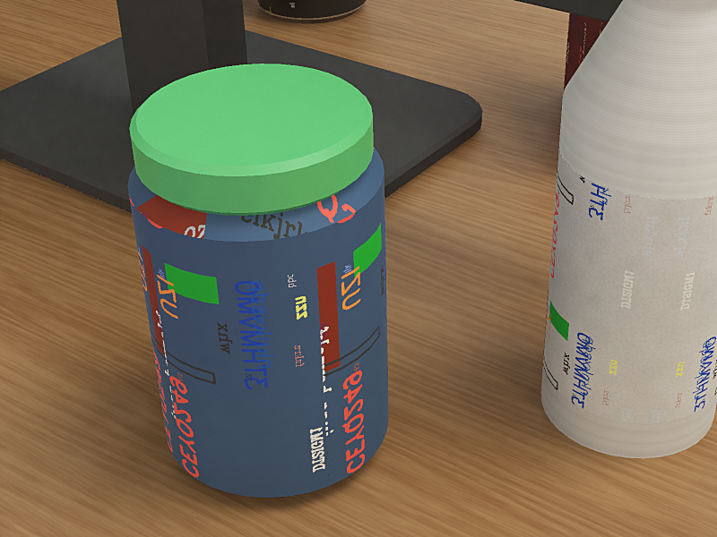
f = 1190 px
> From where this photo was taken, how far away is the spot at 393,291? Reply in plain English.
The depth of the spot at 393,291 is 46.6 centimetres.
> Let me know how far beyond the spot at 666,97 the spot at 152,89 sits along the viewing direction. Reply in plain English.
In this image, the spot at 152,89 is behind the spot at 666,97 by roughly 23.8 centimetres.
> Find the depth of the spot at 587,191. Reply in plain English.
From the viewpoint of this photo, the spot at 587,191 is 34.2 centimetres away.
